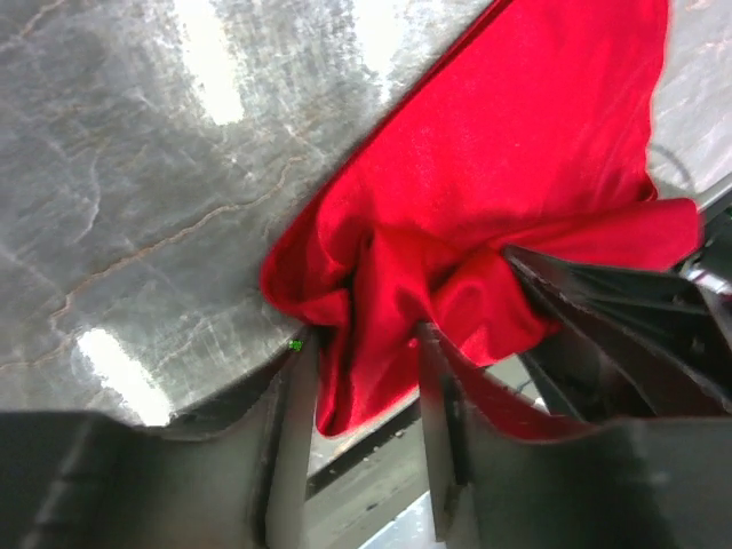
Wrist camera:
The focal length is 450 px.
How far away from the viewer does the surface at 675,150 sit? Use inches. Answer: The surface at 675,150 sits 11.2 inches from the camera.
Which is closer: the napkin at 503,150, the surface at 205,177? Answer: Between the napkin at 503,150 and the surface at 205,177, the lens is nearest to the surface at 205,177.
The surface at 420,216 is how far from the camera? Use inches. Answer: The depth of the surface at 420,216 is 6.2 inches.
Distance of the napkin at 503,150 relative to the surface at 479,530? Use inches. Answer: The surface at 479,530 and the napkin at 503,150 sit about 5.3 inches from each other.
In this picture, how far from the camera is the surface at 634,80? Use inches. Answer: The range from the camera to the surface at 634,80 is 7.7 inches.
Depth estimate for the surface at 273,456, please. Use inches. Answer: From the viewpoint of this photo, the surface at 273,456 is 3.0 inches away.
